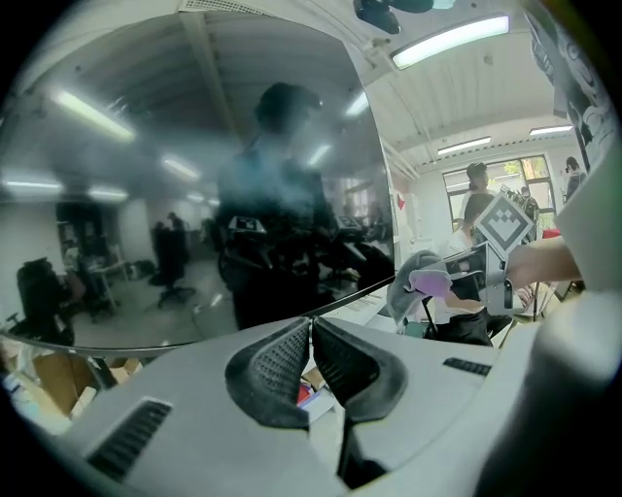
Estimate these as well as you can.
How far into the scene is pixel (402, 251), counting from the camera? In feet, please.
4.3 ft
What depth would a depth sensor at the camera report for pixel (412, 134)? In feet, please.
7.1 ft
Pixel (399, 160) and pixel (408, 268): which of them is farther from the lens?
pixel (399, 160)
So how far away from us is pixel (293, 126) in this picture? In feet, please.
0.6 ft
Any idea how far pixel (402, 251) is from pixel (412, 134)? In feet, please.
8.9 ft
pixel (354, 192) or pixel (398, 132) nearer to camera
pixel (354, 192)
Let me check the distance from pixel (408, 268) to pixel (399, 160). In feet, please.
10.8 ft
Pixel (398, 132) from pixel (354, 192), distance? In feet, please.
10.7 ft
